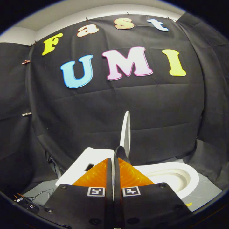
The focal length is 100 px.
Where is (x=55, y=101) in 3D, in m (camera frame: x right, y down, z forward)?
(-0.522, -0.144, 0.820)

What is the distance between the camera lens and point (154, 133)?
78.6 cm

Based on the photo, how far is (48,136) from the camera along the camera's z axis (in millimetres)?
897

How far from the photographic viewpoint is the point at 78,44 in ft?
2.354

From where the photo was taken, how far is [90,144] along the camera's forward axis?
87.1 centimetres

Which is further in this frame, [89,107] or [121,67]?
[89,107]

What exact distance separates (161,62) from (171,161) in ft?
3.799

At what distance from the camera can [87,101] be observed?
0.785 meters

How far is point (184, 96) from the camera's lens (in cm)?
70.5

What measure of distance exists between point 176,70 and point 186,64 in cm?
15.4

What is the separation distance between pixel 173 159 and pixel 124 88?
1.034m

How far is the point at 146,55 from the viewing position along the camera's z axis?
680mm

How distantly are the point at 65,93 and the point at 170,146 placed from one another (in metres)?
1.072

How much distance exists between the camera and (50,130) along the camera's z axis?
889mm

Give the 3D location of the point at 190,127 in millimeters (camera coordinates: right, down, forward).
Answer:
(698, 126, 768)

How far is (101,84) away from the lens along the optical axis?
2.443 ft

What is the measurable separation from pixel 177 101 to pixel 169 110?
0.375 ft

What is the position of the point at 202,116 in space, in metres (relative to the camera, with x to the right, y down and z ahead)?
(0.862, 0.014, 0.752)

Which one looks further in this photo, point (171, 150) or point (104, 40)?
point (171, 150)

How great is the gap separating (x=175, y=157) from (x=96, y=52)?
1.469 meters
